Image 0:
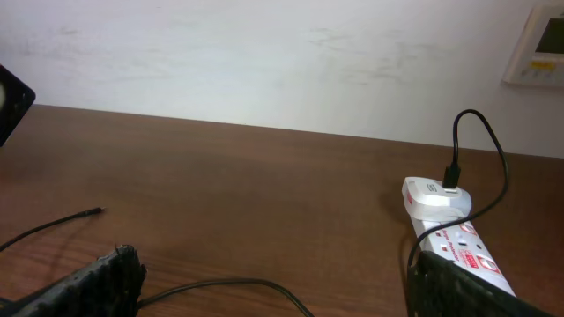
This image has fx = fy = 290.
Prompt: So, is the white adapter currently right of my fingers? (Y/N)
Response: Y.

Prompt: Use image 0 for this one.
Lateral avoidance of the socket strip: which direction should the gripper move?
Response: Left.

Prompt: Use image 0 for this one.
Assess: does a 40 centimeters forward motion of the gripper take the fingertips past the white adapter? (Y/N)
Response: Y.

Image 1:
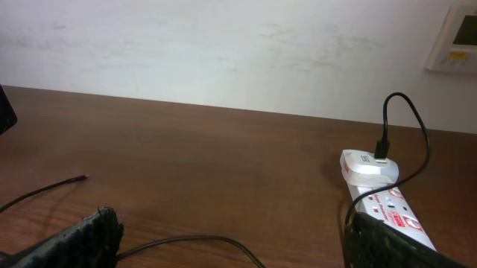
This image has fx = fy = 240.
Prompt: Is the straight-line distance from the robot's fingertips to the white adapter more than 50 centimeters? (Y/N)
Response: N.

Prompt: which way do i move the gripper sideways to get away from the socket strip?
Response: Left.

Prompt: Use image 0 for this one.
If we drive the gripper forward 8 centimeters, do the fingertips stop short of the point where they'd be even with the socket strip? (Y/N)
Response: Y.

